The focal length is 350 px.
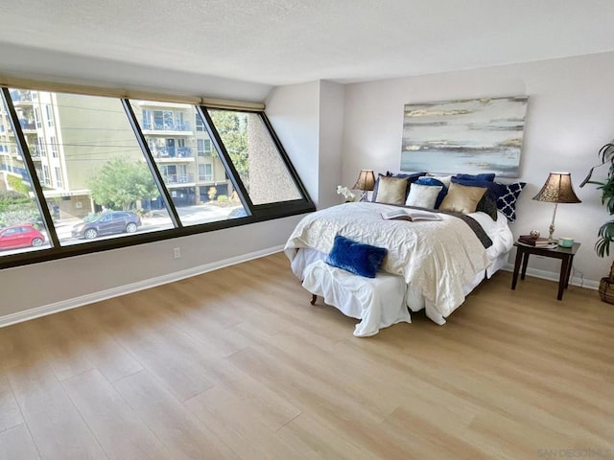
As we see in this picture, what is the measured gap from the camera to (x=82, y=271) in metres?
3.32

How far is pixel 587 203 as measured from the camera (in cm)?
358

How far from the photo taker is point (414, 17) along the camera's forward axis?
238 centimetres

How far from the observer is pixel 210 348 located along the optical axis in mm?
2627

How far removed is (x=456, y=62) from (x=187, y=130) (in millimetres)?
3264

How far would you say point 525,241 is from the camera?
3574 millimetres

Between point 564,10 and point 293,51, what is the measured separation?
2043 mm

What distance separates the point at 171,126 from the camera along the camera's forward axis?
437 centimetres

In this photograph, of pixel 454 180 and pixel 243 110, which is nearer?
pixel 454 180

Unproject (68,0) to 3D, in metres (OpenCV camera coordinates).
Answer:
(-1.42, -1.37, 2.09)

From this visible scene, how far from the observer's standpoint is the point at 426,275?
110 inches

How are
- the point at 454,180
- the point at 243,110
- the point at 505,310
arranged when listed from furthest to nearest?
the point at 243,110 → the point at 454,180 → the point at 505,310

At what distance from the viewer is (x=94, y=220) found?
3.64 m

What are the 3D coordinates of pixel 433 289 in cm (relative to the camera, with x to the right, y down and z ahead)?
(100, 48, 280)

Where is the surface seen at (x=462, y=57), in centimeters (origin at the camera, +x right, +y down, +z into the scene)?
(154, -171, 348)

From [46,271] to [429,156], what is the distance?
4.31 metres

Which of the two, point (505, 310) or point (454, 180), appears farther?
point (454, 180)

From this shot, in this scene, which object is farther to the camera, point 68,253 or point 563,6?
point 68,253

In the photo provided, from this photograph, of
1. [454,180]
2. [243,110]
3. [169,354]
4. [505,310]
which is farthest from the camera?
[243,110]

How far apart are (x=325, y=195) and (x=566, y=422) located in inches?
153

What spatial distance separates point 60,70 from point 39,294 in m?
2.12

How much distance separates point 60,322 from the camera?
3.00m

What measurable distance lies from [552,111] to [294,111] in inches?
123
